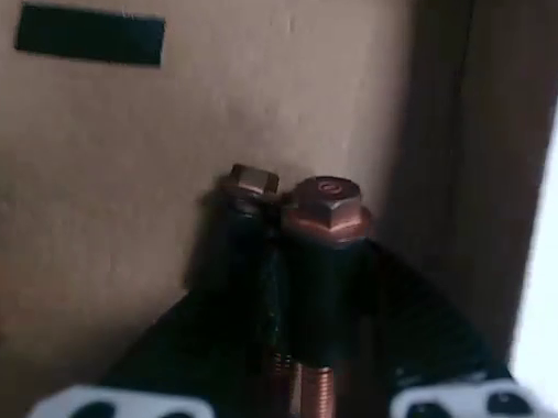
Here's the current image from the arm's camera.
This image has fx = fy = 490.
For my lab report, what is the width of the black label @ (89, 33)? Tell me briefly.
It's about 1.8 cm across.
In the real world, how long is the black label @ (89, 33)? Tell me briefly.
5.0 cm end to end.
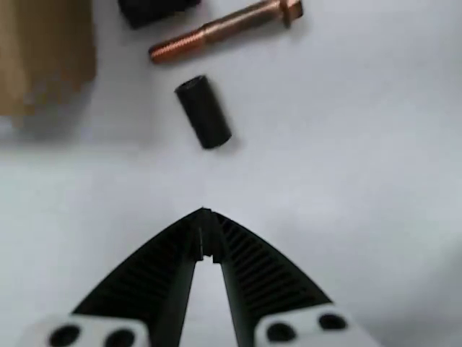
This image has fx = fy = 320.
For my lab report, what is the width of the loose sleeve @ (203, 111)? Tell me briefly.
It's about 1.8 cm across.
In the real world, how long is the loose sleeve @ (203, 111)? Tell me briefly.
3.7 cm end to end.
